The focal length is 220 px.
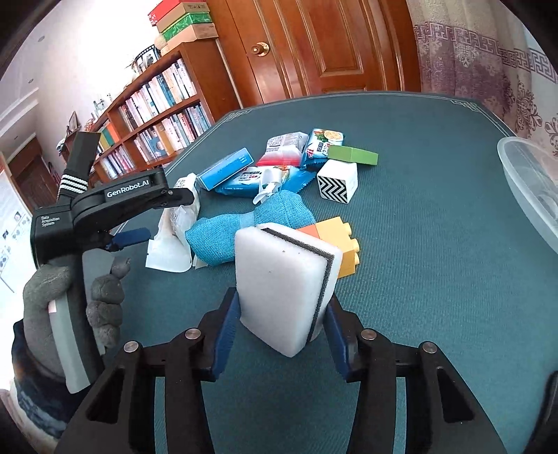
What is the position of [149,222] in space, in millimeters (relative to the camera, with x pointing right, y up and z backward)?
(-209, 22, -299)

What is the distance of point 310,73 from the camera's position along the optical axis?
71.2 cm

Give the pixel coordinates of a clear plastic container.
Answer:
(530,182)

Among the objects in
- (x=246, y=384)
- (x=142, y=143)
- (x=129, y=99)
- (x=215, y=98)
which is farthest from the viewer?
(x=142, y=143)

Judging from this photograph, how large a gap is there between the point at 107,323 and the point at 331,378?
0.172 m

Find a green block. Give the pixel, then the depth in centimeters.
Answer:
[352, 155], 18.8 centimeters

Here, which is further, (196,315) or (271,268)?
(196,315)

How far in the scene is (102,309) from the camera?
120 millimetres

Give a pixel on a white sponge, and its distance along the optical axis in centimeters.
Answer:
(279,283), 9.1 centimeters

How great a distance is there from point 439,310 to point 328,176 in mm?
147

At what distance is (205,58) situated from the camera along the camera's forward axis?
656 millimetres

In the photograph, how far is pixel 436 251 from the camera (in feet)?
0.450

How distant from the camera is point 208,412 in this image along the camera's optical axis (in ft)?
0.353

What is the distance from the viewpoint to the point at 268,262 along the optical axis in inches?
3.62

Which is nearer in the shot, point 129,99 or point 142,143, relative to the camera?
point 129,99

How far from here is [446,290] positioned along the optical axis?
116mm

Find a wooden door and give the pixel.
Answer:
[314,45]

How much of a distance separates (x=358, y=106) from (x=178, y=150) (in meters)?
1.046

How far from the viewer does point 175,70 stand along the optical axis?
0.693 m

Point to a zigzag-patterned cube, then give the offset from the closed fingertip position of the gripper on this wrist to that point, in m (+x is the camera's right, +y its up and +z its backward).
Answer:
(337,182), offset (0.051, 0.086, -0.058)

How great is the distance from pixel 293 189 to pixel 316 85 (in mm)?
807

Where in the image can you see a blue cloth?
(244,224)

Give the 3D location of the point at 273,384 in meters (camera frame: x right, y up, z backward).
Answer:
(-0.004, -0.095, -0.114)
